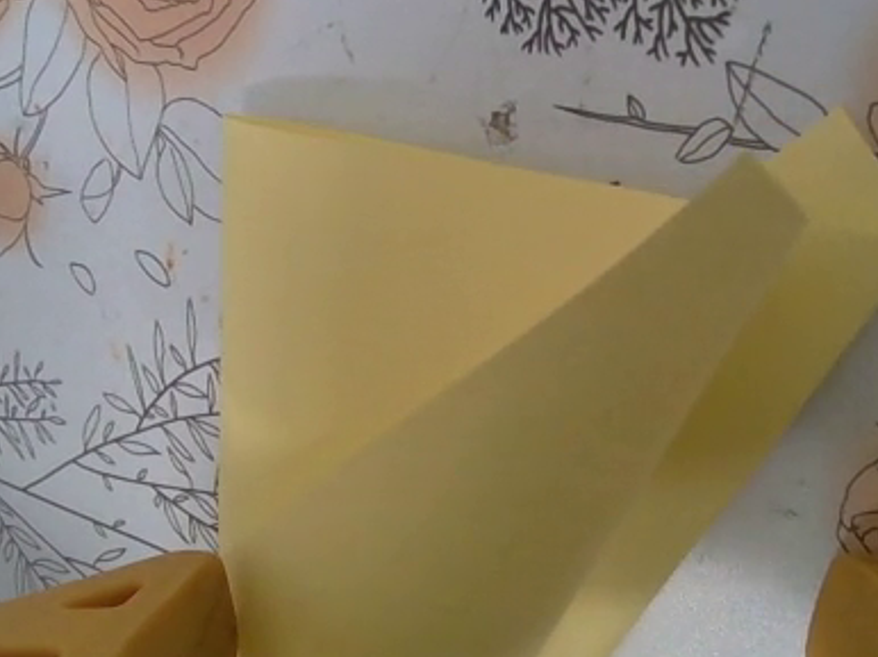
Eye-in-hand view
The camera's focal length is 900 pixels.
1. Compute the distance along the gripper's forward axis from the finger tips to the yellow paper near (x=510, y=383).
1.6 cm
